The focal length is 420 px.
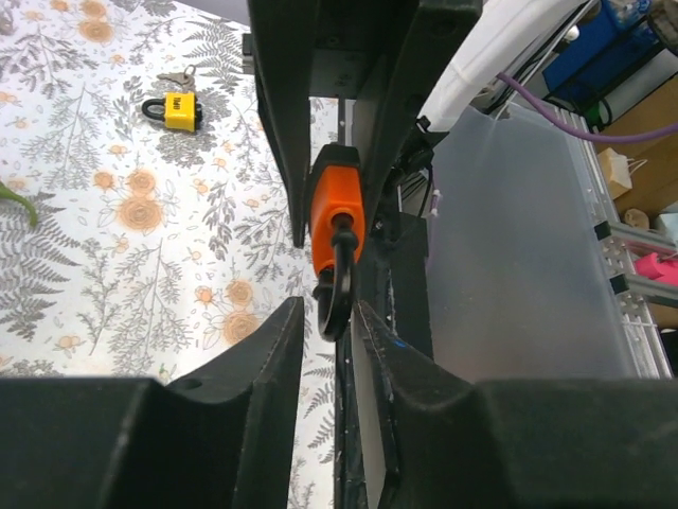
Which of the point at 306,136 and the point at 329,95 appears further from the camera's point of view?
the point at 329,95

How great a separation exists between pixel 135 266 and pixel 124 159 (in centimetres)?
13.6

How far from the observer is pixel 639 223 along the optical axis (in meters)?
1.890

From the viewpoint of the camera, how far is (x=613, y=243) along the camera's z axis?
29.76 inches

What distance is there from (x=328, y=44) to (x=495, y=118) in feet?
2.406

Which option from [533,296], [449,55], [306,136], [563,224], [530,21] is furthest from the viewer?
[563,224]

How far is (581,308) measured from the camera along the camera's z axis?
2.182 feet

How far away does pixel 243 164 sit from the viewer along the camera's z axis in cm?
53.7

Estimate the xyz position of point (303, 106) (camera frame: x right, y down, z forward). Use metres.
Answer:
(-0.010, -0.057, 0.157)

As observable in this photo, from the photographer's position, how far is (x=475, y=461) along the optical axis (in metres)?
0.030

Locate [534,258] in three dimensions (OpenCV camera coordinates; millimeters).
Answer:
(332, 0, 673)

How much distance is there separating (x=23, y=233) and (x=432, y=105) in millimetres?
447

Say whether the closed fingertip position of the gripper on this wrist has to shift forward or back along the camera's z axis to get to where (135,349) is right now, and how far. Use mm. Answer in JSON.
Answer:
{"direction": "forward", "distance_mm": 251}

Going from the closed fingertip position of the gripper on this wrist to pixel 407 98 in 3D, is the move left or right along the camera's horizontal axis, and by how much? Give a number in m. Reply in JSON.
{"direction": "right", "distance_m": 0.031}

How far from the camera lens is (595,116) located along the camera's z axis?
7.641 ft

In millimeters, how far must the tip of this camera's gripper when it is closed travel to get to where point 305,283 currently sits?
350

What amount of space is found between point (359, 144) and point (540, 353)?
527 millimetres

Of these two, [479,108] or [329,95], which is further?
[479,108]

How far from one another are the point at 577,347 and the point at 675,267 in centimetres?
35.3

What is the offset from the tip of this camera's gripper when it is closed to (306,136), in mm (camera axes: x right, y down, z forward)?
(-8, -67, 18)

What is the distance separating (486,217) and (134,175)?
0.517m

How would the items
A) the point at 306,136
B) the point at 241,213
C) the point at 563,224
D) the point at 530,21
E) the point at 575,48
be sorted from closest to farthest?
the point at 306,136
the point at 530,21
the point at 241,213
the point at 563,224
the point at 575,48

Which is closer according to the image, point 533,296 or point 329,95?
point 329,95

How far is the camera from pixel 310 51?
5.45 inches

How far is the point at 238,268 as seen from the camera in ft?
1.556

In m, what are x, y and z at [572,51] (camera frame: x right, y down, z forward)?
(1.381, -1.180, 2.343)

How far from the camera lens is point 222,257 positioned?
473mm
